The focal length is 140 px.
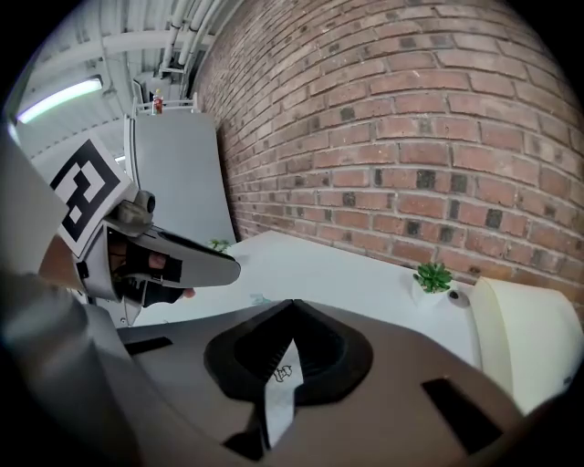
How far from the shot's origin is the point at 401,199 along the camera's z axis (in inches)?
10.84

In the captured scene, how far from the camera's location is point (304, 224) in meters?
0.53

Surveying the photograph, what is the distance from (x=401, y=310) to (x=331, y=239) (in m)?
0.30

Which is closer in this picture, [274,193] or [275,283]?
[275,283]

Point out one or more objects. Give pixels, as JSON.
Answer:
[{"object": "pouch", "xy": [277, 382]}]

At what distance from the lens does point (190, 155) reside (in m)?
0.63

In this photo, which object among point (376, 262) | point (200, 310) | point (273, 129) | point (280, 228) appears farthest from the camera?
point (280, 228)

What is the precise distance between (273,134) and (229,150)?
1.530 feet

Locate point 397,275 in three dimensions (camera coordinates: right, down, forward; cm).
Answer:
(26.0, 10.9, 28.8)

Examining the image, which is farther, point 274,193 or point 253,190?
point 253,190

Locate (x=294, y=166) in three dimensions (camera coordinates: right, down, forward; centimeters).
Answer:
(0.4, -23.9, 47.2)

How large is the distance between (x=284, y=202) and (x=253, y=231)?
388 mm

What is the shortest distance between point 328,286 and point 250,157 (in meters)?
0.69

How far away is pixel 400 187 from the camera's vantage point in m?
0.27

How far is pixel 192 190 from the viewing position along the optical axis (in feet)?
2.27

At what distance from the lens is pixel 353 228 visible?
0.39 m

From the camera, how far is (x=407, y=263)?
0.996 feet

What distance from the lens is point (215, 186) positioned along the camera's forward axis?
0.79 metres
